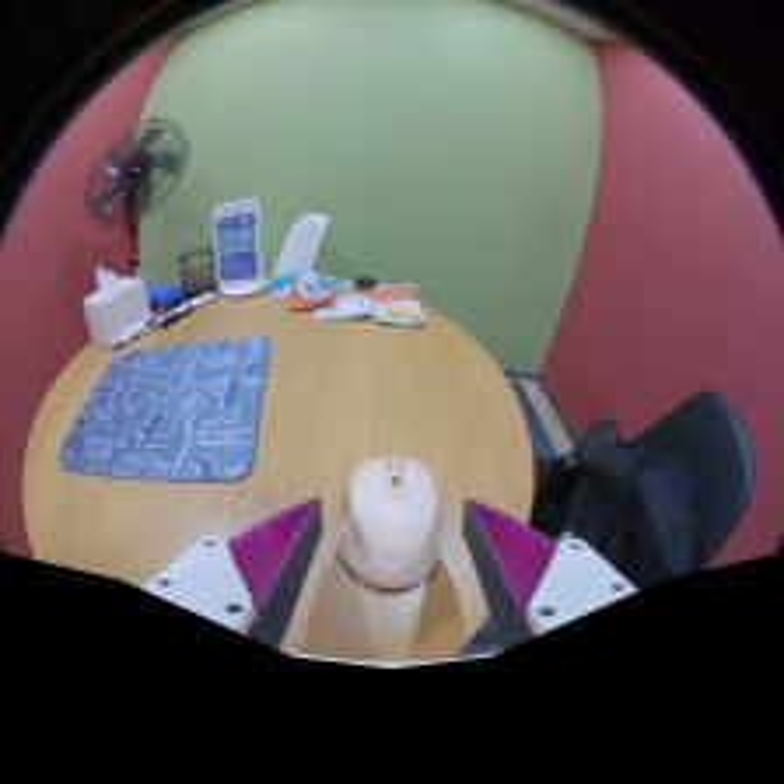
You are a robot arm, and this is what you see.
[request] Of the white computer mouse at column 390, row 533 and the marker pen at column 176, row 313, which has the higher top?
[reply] The white computer mouse
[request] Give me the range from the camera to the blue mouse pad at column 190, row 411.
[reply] Roughly 28.7 cm
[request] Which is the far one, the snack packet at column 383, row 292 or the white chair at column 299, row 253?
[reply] The white chair
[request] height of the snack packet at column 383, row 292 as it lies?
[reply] Roughly 2.3 cm
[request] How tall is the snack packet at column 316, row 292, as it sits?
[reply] Roughly 3.6 cm
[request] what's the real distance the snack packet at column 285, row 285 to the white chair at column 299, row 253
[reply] Roughly 41.6 cm
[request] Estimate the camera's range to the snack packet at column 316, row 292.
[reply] Roughly 51.4 cm
